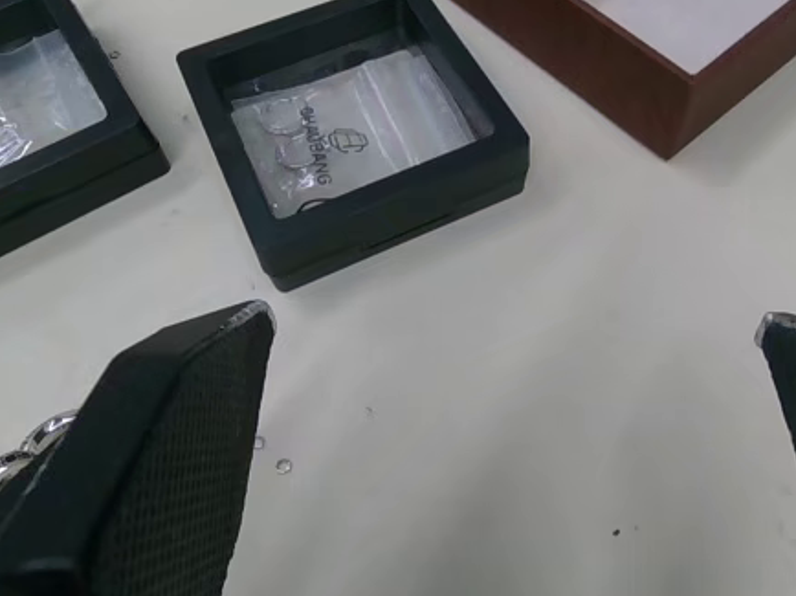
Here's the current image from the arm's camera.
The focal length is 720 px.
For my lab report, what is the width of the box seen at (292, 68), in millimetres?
I'd put it at 66 mm.
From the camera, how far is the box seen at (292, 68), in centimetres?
The box seen at (292, 68) sits about 19.3 cm away.
